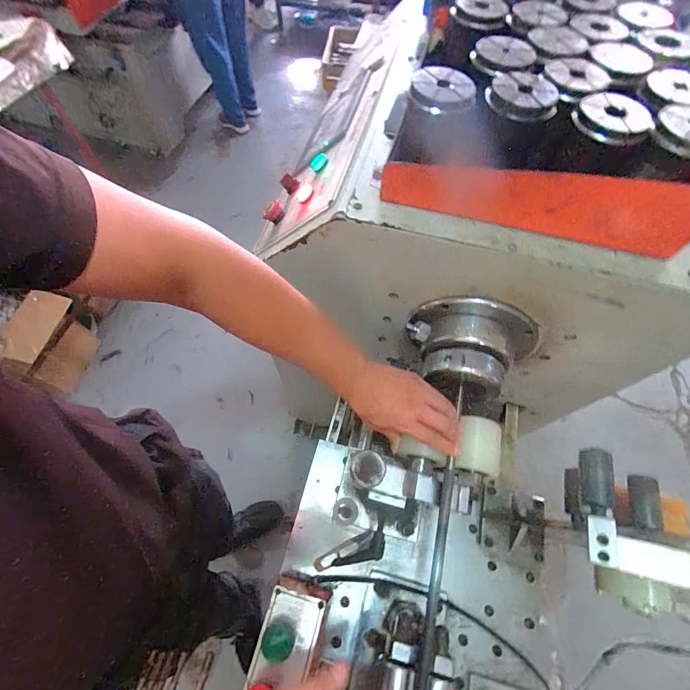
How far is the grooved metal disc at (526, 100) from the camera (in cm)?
37.7
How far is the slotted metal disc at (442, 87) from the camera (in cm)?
37.5
